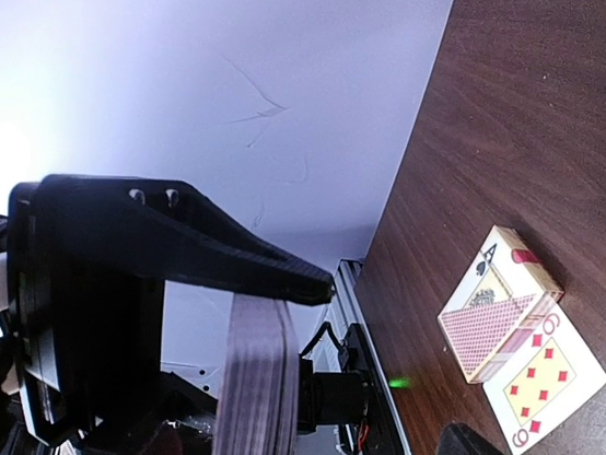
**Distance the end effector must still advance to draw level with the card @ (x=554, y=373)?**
Approx. 7.3 cm.

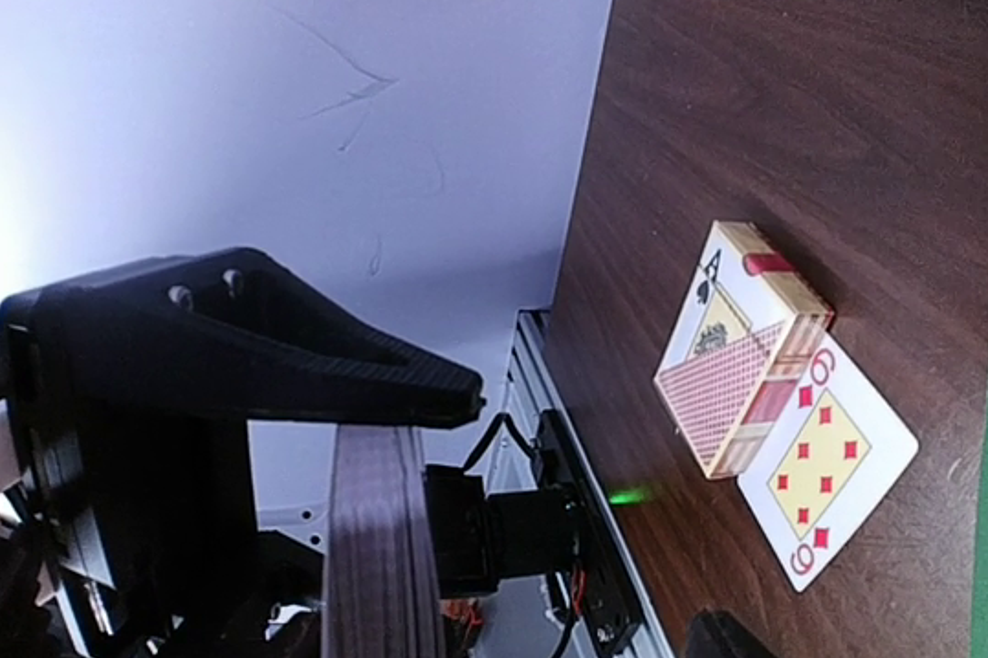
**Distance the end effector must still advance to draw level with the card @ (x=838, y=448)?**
Approx. 10.4 cm.

